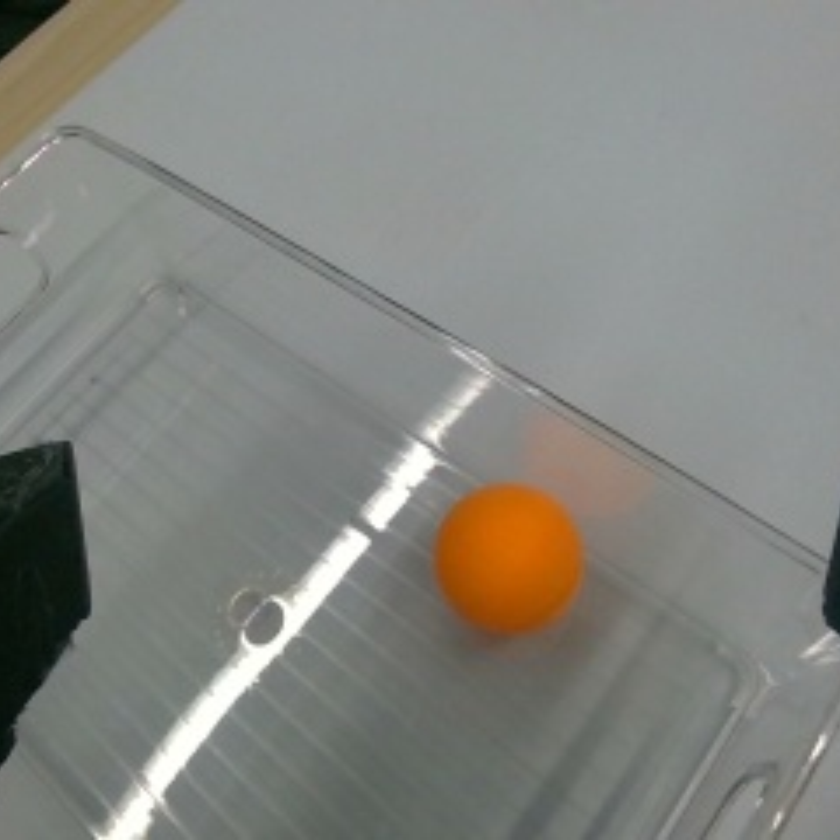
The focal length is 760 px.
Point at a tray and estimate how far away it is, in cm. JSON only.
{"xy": [173, 435], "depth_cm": 27.4}
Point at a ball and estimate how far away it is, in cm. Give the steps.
Position in the image: (505, 558)
Edges: (509, 484), (509, 635)
Apparent span = 635 - 484 = 151 px
Real span ≈ 3.9 cm
Distance = focal length × real span / apparent span = 760 × 3.9 / 151 = 19.6 cm
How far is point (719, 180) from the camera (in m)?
0.286
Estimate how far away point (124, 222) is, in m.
0.332
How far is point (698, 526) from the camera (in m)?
0.231
